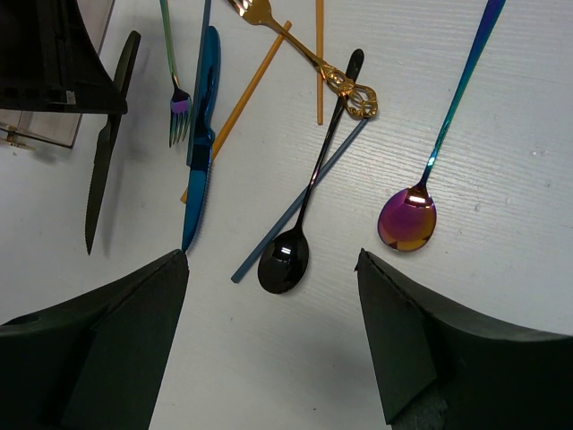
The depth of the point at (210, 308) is 31.9 cm.
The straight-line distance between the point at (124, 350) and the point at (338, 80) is 26.1 cm.
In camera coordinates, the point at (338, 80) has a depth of 28.7 cm.
